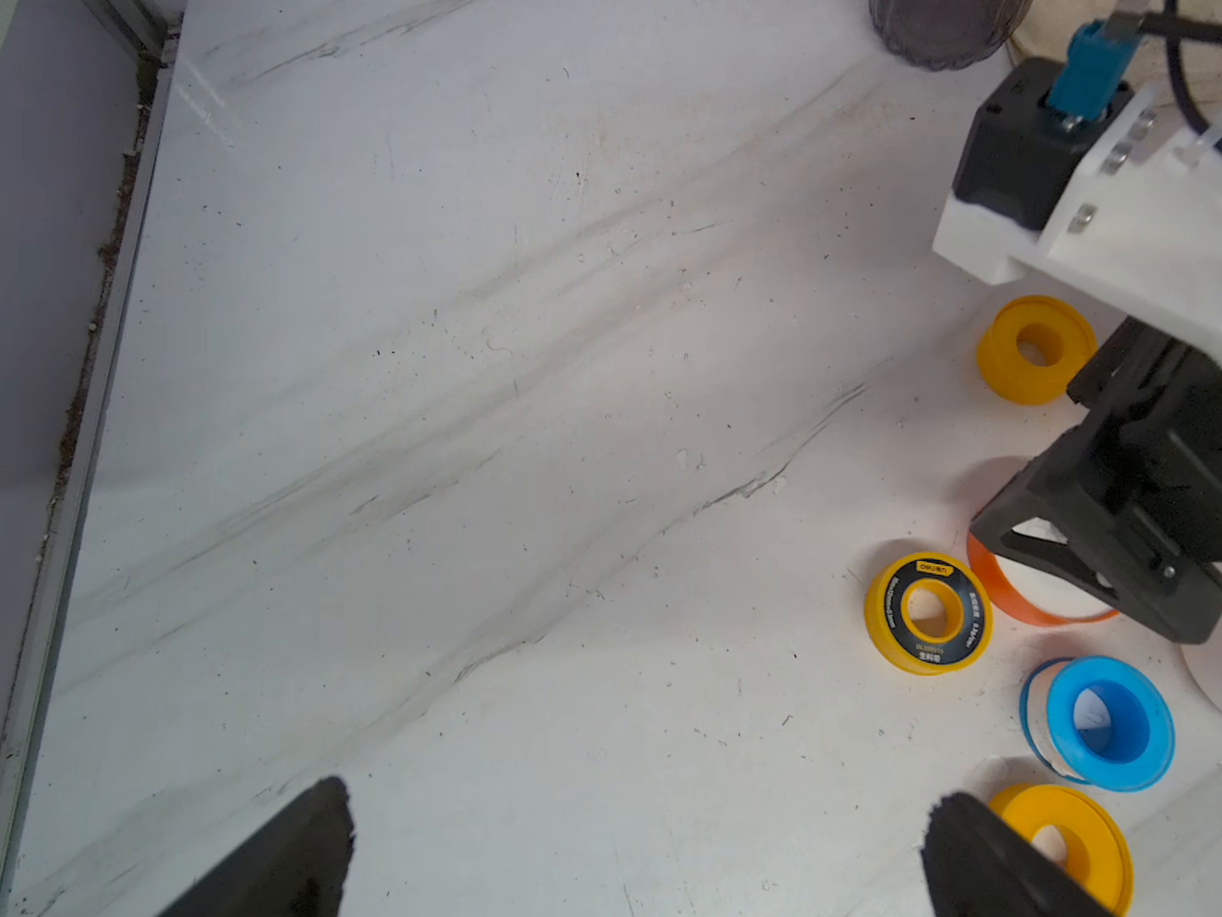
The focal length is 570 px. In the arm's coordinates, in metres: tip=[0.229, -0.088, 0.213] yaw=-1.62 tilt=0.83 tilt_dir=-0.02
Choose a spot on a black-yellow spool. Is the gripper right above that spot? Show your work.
Black-yellow spool: pixel (928, 611)
Spot straight below the gripper: (672, 762)
Error right in the picture ≈ 0.132 m
Error up in the picture ≈ 0.067 m
Picture right, in the arm's axes = (cos(yaw), sin(yaw)) = (cos(-1.62), sin(-1.62)) = (-0.049, -0.999)
Picture up, in the arm's axes = (-sin(yaw), cos(yaw)) = (0.999, -0.049)
Move = error right × picture right + error up × picture up = 0.132 × (-0.049, -0.999) + 0.067 × (0.999, -0.049) = (0.060, -0.135) m
Target = tip + move = (0.229, -0.088) + (0.060, -0.135) = (0.289, -0.223) m
Length of the move = √(0.060² + (-0.135)²) = 0.148 m
Lined up (within 0.02 m)? 0.148 ≥ 0.02, so no
